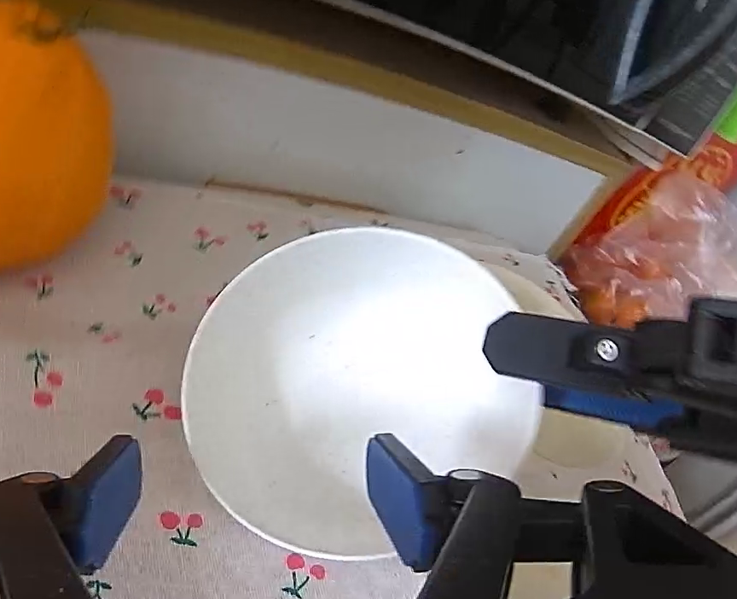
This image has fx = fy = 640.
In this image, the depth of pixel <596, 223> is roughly 65 centimetres.
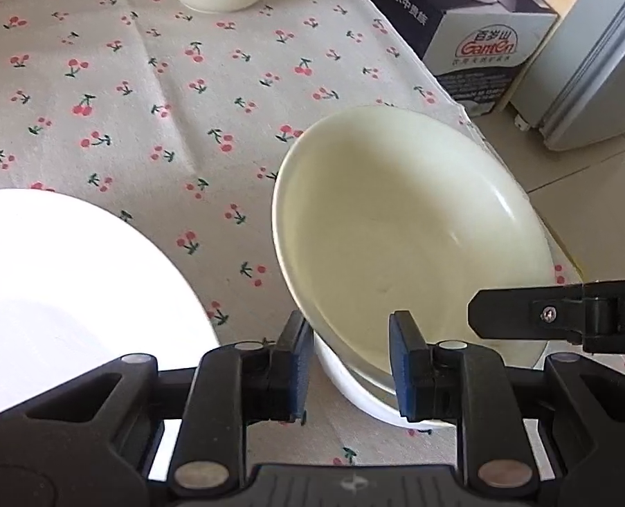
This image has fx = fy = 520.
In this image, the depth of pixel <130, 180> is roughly 26 centimetres.
